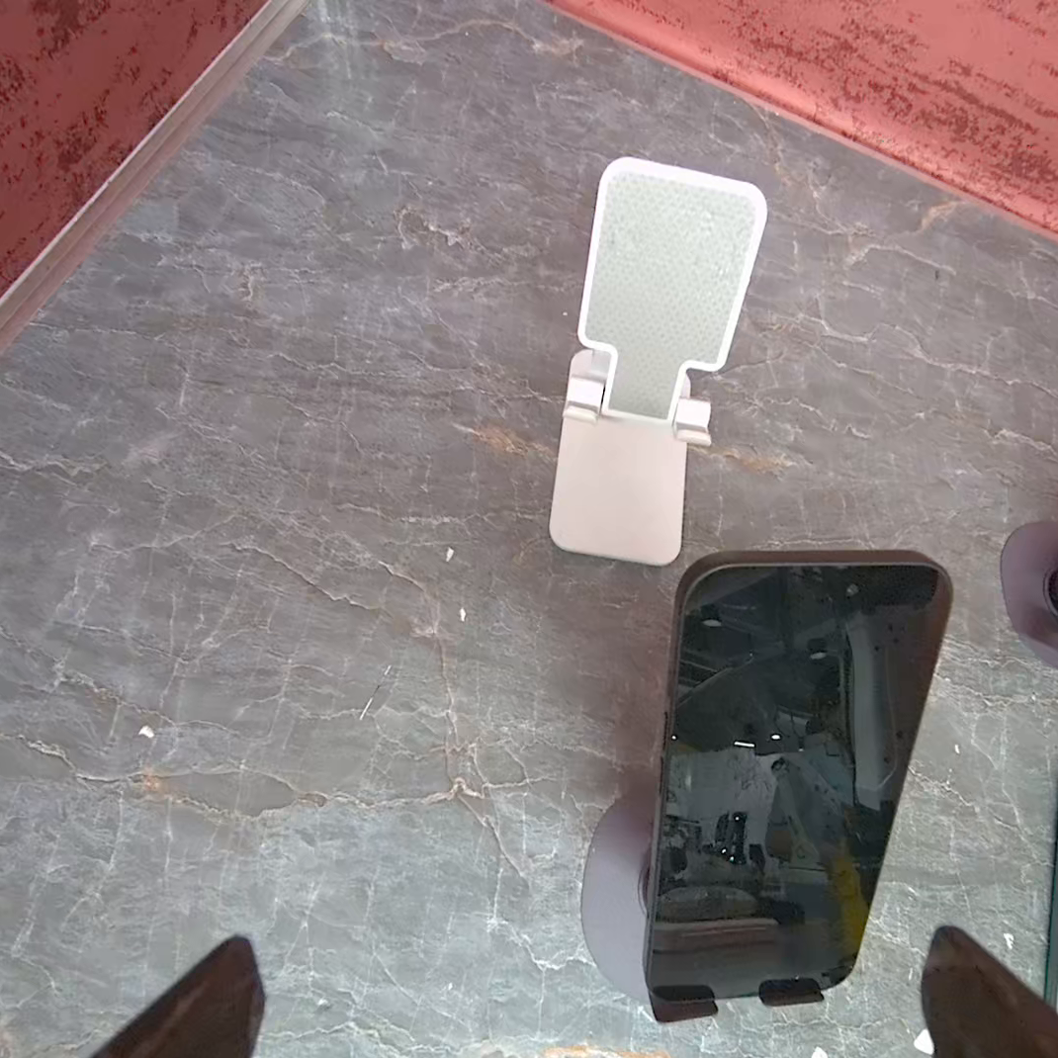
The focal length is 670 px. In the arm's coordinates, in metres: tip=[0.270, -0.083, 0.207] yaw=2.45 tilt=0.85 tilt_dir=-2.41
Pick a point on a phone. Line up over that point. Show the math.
Phone: at (789, 783)
Spot straight below the gripper: (517, 895)
Gap right in the picture ~ 0.068 m
Gap up in the picture ~ 0.031 m
Picture right, in the arm's axes = (cos(yaw), sin(yaw)) = (cos(2.45), sin(2.45)) = (-0.770, 0.638)
Picture up, in the arm's axes = (-sin(yaw), cos(yaw)) = (-0.638, -0.770)
Move = gap right * picture right + gap up * picture up = 0.068 * (-0.770, 0.638) + 0.031 * (-0.638, -0.770) = (-0.072, 0.020) m
Target = tip + move = (0.270, -0.083) + (-0.072, 0.020) = (0.198, -0.063) m
Distance to move = sqrt((-0.072)**2 + 0.020**2) = 0.075 m
Already lined up (within 0.02 m)? 0.075 >= 0.02, so no
